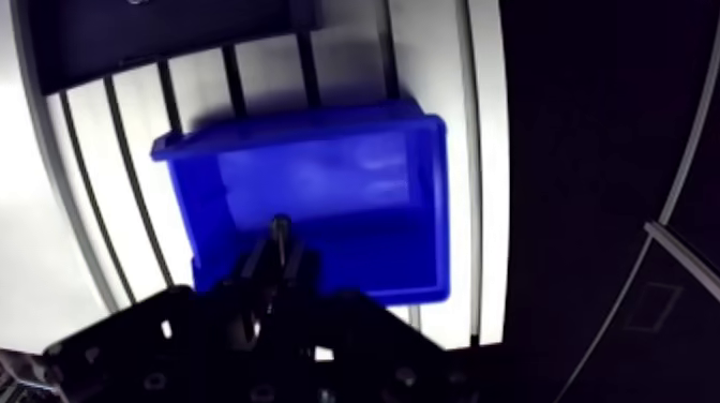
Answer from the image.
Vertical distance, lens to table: 26cm
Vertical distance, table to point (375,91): 0cm
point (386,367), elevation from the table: 18cm
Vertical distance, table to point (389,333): 17cm
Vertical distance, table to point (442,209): 7cm
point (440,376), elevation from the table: 19cm
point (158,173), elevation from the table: 0cm
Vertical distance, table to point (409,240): 2cm
